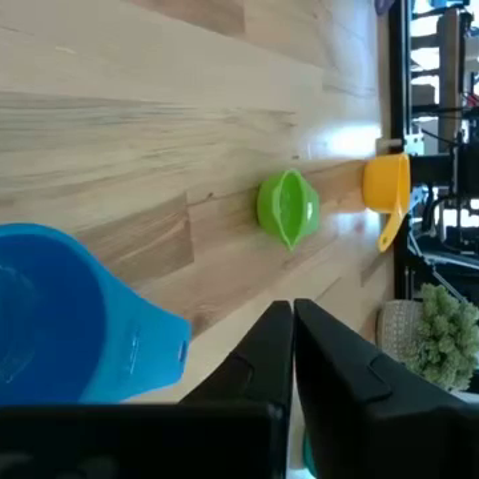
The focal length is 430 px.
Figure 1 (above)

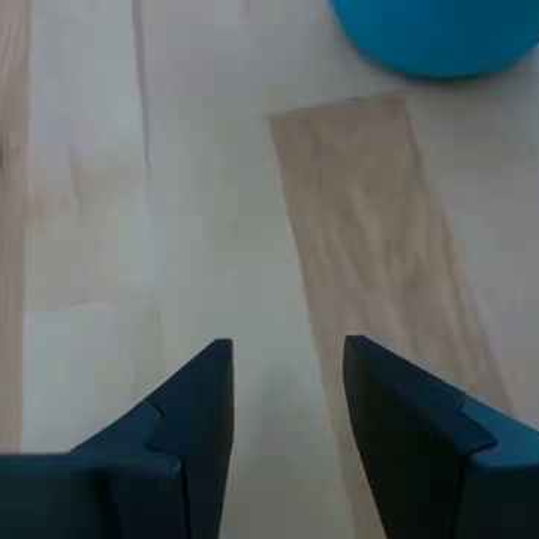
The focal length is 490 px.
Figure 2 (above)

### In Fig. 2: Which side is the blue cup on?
Right

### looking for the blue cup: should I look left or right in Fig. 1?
Left

